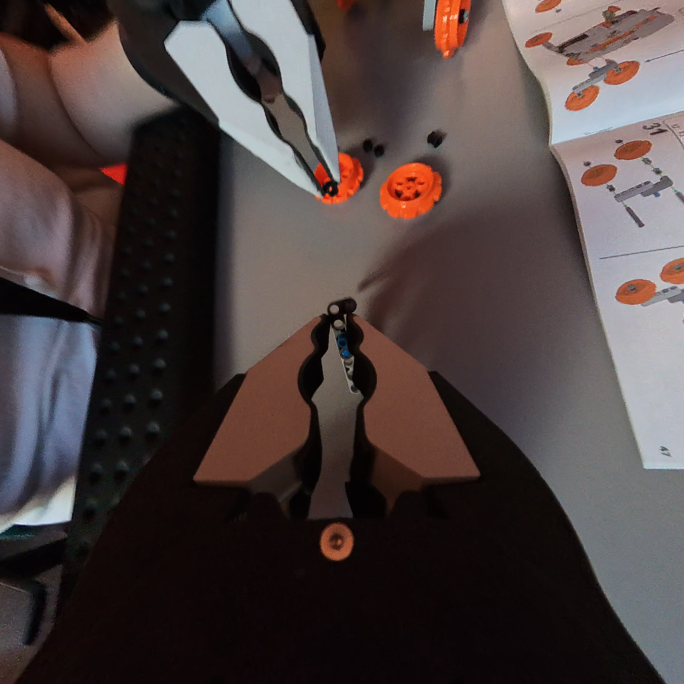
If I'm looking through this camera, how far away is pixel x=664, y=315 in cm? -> Maybe 13.9 cm.
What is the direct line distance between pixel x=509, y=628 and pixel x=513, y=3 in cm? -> It's about 35.7 cm.
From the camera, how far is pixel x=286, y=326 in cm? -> Looks like 20.2 cm.
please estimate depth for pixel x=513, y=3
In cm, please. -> I'd estimate 21.5 cm.
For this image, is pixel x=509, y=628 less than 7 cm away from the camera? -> Yes
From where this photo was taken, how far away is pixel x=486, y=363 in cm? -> I'd say 15.8 cm.
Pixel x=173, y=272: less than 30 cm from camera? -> Yes
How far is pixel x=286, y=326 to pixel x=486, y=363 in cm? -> roughly 12.9 cm
